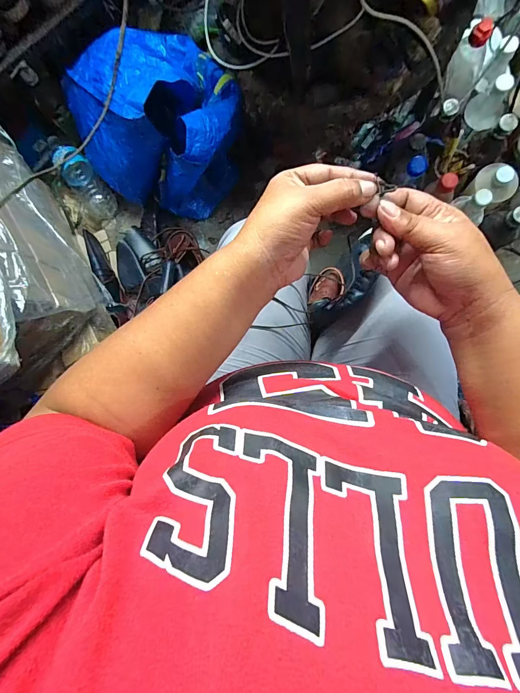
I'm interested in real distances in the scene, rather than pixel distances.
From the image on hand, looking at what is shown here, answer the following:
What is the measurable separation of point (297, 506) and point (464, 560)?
0.082m

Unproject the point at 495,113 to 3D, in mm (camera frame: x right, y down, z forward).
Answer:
(444, -440, 635)

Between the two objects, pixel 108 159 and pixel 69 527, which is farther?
pixel 108 159

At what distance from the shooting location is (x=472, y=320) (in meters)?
0.270

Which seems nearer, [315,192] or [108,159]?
[315,192]

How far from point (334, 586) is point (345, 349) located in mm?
300

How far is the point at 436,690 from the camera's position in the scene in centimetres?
11.8

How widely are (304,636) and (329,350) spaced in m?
0.337

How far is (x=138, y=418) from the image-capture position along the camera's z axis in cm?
25.1

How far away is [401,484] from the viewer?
0.599 feet

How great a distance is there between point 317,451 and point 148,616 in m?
0.108

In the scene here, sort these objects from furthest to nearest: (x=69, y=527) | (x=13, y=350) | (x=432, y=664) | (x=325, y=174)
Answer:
(x=13, y=350)
(x=325, y=174)
(x=69, y=527)
(x=432, y=664)

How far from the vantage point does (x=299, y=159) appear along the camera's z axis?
78.2 cm

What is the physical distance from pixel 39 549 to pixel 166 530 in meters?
0.049

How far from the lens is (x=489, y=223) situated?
63.8 cm

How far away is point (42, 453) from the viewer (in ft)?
0.654

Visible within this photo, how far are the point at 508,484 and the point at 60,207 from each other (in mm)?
1055

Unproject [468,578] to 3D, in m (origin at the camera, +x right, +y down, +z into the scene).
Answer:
(0.095, 0.106, 0.153)

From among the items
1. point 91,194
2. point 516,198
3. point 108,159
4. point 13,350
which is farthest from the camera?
point 91,194

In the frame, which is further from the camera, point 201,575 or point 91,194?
point 91,194

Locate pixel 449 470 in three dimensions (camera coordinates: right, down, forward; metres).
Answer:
(0.104, 0.068, 0.185)

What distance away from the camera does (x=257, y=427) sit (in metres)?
0.197

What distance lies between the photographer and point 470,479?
18.0 centimetres
